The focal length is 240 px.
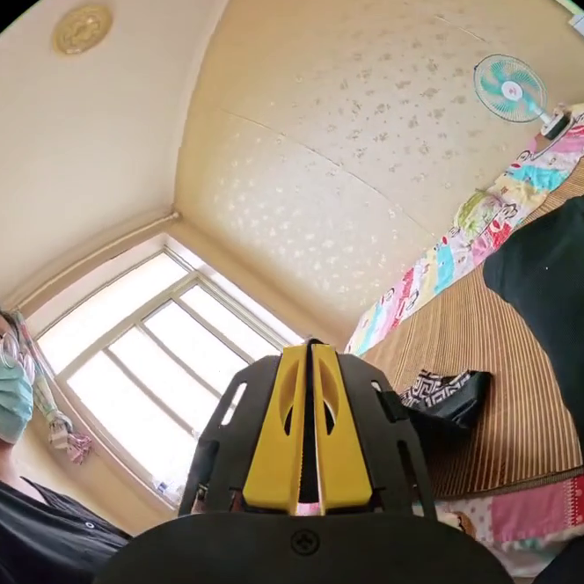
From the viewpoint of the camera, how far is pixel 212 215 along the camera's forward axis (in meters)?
2.598

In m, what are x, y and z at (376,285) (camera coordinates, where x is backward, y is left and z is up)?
(-1.973, -0.696, 0.073)

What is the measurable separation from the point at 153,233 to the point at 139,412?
1934 mm

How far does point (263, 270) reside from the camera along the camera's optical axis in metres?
2.583

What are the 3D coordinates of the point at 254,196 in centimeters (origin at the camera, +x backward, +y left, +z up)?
(-221.6, 34.0, 88.3)

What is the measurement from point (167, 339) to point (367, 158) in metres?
2.187

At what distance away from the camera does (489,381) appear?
38.8cm

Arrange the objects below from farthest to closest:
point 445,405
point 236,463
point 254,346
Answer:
1. point 254,346
2. point 445,405
3. point 236,463

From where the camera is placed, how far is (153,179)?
2381 millimetres

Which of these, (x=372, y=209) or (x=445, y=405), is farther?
(x=372, y=209)

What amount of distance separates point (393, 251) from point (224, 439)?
6.293 feet

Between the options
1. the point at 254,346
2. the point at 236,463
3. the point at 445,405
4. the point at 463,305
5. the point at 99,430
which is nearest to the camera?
the point at 236,463

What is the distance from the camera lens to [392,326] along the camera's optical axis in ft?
4.149

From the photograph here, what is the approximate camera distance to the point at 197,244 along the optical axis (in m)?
2.720

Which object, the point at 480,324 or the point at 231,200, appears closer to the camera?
the point at 480,324

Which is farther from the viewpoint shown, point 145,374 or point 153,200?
point 153,200

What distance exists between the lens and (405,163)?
4.794ft

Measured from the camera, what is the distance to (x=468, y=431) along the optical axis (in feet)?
1.109

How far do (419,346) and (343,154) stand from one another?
57.91 inches

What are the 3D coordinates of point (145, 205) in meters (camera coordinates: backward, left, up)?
(-2.495, 1.629, 1.054)

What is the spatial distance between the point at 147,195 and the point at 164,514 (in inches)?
117.83

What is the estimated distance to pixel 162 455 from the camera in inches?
55.51

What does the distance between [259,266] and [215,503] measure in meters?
2.588
